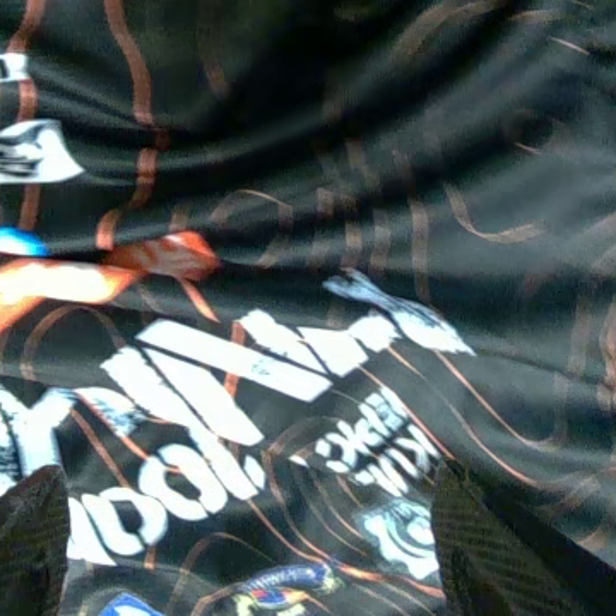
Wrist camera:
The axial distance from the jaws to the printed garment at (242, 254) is 9.9cm.
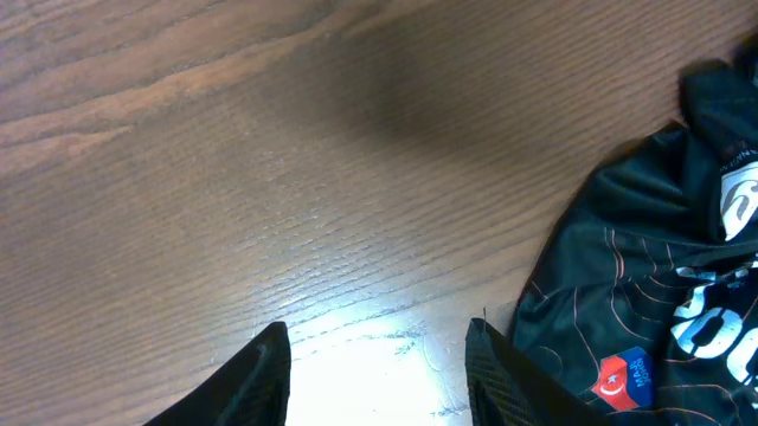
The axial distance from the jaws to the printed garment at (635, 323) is 10.2cm.
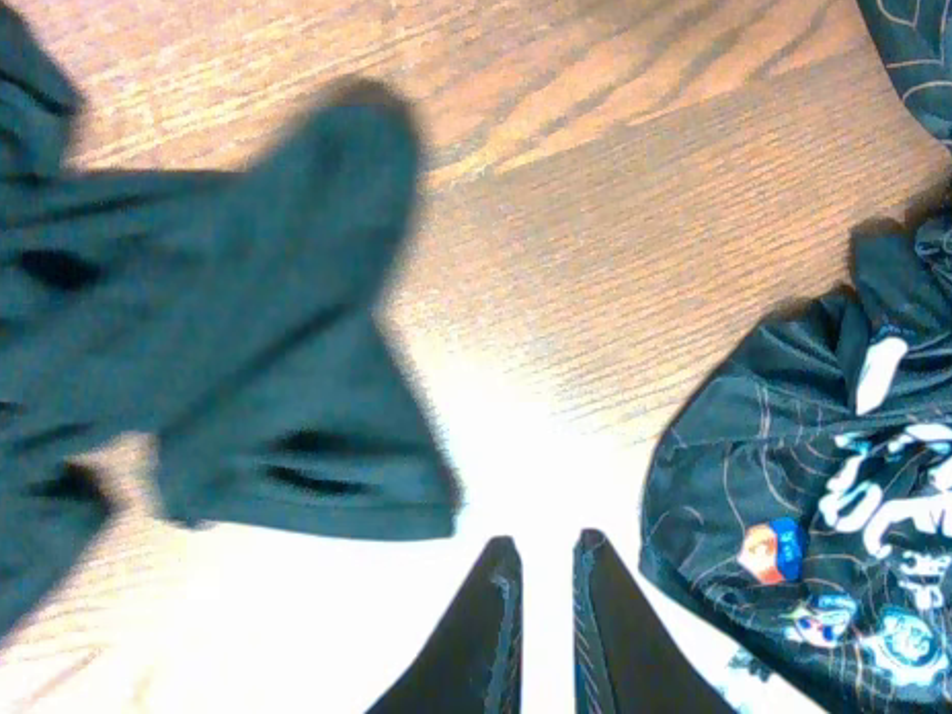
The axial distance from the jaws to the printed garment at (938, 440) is 21.7cm.
